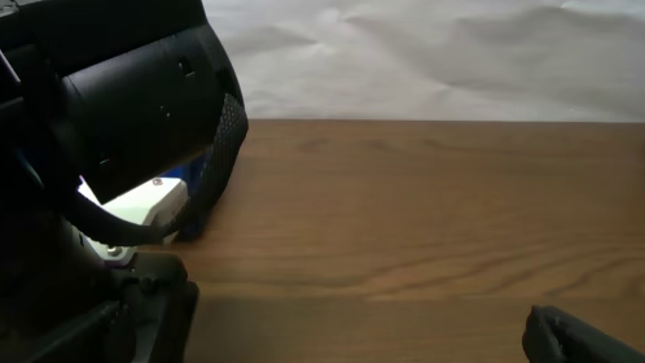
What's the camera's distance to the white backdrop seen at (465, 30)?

About 54.1cm.

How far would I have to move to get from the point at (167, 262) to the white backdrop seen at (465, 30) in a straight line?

48.9cm

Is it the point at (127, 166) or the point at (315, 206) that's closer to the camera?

The point at (127, 166) is closer.

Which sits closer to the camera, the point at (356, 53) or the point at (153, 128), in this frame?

The point at (153, 128), by the look of it.

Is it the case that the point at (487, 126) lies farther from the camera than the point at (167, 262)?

yes

